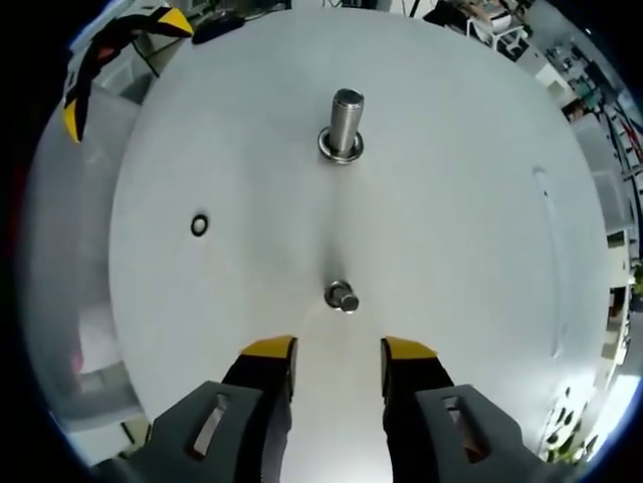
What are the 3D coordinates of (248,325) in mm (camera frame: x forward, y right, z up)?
(147, -63, -61)

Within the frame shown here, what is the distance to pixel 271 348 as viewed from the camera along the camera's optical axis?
89 millimetres

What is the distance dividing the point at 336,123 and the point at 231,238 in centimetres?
11.6

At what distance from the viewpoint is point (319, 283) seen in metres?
0.15

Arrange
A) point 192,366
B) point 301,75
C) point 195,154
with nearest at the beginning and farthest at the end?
point 192,366
point 195,154
point 301,75

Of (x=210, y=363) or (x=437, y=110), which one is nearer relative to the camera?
(x=210, y=363)

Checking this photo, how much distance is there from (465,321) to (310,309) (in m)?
0.14

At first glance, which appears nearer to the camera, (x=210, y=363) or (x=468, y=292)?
(x=210, y=363)

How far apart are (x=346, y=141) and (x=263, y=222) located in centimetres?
8.8

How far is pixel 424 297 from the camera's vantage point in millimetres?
158

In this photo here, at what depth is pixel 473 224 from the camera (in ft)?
0.56

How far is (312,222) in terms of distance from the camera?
162mm

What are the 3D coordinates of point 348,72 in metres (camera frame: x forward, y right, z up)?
(0.192, 0.021, 0.206)

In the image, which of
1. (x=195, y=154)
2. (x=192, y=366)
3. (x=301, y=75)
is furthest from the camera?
(x=301, y=75)

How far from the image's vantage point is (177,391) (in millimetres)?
130

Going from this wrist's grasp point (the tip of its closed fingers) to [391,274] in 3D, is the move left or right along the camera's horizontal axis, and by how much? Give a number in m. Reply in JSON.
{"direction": "right", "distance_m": 0.043}

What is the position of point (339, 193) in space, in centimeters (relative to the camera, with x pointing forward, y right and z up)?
(16.7, 0.7, 4.1)

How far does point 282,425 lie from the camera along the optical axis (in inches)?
2.51

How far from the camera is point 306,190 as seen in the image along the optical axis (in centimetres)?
16.6

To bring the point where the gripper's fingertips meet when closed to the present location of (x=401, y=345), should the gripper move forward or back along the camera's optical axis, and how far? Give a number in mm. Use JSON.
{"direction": "back", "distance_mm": 37}

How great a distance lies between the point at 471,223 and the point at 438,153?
7.7 cm

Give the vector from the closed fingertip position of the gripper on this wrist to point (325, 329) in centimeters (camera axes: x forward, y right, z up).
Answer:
(2.5, -0.8, -0.1)

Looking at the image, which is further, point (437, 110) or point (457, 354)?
point (437, 110)

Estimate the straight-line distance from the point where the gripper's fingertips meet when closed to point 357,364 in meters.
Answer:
0.04

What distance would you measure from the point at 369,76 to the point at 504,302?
0.29 meters

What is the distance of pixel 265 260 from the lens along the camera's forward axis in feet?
0.51

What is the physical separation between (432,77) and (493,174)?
161 millimetres
